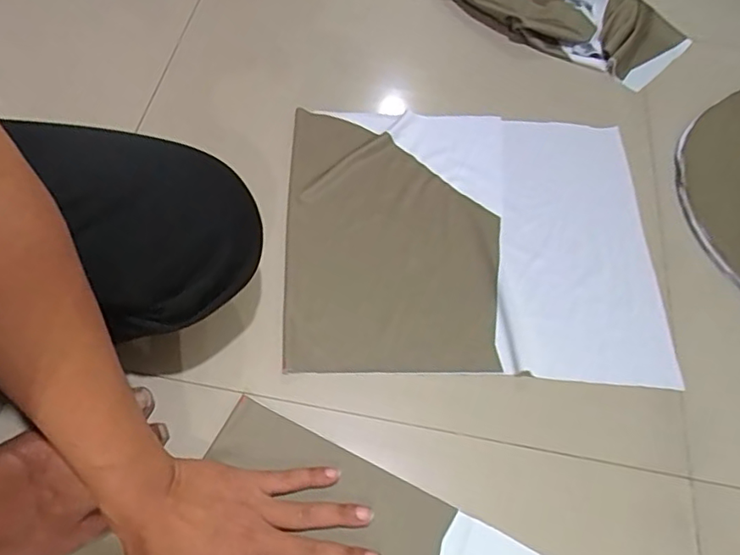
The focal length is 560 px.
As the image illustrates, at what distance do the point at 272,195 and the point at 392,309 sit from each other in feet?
0.605

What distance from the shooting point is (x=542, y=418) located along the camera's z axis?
0.516 m

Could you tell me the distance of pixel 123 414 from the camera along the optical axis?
378 millimetres

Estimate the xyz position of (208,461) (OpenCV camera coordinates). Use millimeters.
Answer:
(-133, 152, 462)

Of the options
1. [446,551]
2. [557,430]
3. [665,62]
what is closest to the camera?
[446,551]

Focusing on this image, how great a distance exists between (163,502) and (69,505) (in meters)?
0.076

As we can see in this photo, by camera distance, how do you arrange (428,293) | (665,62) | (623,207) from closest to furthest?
(428,293) → (623,207) → (665,62)

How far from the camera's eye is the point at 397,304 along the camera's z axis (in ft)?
1.831

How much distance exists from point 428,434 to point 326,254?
202mm

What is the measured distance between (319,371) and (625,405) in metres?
0.285

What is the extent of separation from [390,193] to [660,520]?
1.281 feet

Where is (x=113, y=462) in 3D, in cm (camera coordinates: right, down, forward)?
(-17.4, 12.5, 37.6)

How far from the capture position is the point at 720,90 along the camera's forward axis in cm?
71.3

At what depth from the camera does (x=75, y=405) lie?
34.7 cm

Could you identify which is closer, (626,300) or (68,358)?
(68,358)

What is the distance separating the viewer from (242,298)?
54.2 centimetres

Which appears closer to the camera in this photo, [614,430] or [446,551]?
[446,551]

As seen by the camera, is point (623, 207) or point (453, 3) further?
point (453, 3)

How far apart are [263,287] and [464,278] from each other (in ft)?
0.666

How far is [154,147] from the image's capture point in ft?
1.461

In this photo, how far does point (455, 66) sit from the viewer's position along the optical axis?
0.746 m

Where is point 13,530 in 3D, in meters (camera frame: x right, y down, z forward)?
(-0.259, 0.184, 0.403)

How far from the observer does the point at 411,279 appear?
569 millimetres
